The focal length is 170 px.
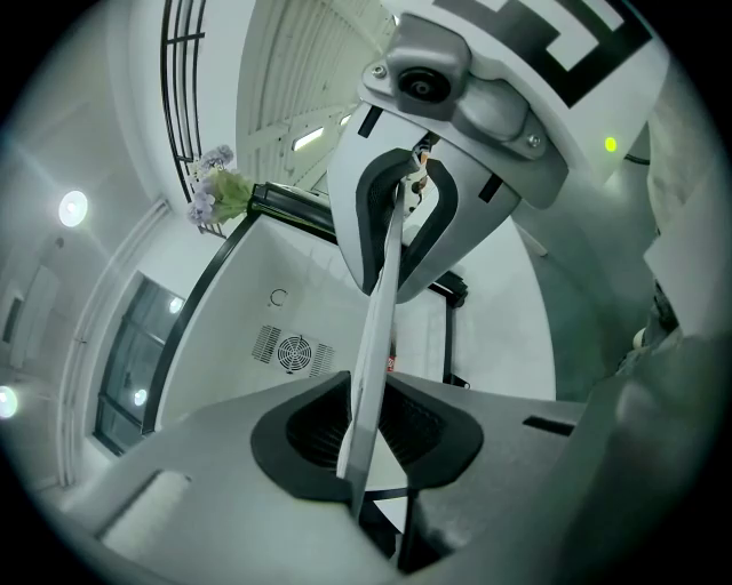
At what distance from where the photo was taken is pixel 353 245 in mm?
101

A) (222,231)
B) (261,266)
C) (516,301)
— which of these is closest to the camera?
(516,301)

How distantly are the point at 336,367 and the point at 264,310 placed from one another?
0.24 metres

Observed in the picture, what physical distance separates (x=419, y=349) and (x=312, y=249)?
1.035 feet

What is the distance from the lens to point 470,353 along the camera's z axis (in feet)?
0.98

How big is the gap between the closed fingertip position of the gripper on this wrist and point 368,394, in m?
0.04

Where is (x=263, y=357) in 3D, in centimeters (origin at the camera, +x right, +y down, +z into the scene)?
(-24.3, 16.0, 36.6)

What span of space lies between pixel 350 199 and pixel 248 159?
2695 mm

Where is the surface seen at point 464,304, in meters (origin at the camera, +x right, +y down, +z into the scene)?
(0.231, 0.032, 0.367)

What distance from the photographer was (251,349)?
360 millimetres

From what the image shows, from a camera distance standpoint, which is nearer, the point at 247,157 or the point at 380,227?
the point at 380,227

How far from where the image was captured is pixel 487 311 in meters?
0.31

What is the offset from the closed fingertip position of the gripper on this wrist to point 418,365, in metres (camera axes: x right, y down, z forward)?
(0.110, 0.112, 0.247)

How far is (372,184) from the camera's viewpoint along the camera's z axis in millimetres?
81

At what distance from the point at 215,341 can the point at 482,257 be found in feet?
1.92

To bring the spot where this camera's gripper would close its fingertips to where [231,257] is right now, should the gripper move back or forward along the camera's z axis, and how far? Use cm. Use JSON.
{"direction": "forward", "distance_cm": 11.8}

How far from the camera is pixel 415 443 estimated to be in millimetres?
61

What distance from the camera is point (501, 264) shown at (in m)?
0.31

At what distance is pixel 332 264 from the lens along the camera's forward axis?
1.132 feet

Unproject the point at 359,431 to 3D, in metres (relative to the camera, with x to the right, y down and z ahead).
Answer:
(-0.002, 0.061, 0.062)

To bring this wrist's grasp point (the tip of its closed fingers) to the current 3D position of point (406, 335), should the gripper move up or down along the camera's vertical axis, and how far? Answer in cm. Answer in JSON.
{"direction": "down", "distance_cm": 6.5}

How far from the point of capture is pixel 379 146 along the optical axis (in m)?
0.07

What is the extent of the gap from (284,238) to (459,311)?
1.340 ft

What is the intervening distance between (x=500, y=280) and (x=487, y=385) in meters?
0.21

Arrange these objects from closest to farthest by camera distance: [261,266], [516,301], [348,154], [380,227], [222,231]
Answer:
1. [348,154]
2. [380,227]
3. [516,301]
4. [261,266]
5. [222,231]

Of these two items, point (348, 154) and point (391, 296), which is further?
point (391, 296)

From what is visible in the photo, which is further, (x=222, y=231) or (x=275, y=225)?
(x=222, y=231)
